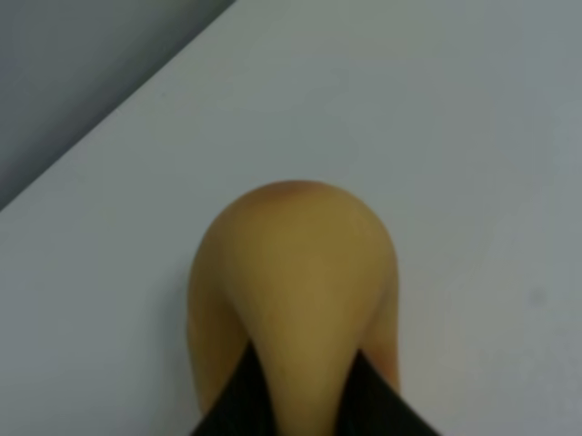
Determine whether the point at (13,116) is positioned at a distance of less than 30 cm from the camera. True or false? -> true
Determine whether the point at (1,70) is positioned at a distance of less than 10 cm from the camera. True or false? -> false
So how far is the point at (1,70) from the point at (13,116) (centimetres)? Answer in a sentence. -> It comes to 1.8 cm.
